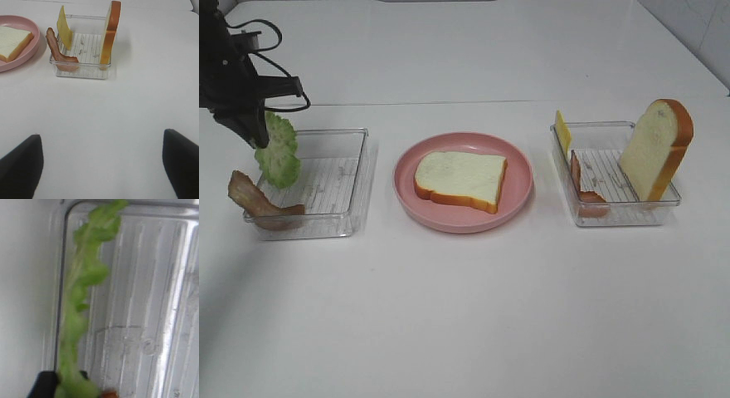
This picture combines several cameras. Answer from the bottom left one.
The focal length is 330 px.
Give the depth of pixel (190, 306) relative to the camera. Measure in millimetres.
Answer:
218 millimetres.
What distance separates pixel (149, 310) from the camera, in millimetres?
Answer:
213 millimetres.
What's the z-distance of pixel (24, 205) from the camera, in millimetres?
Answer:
178 millimetres.
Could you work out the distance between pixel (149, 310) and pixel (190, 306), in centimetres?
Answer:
2.6 centimetres.
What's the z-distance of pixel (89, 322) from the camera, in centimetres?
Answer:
20.7 centimetres.
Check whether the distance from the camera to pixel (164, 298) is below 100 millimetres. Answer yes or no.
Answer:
No.
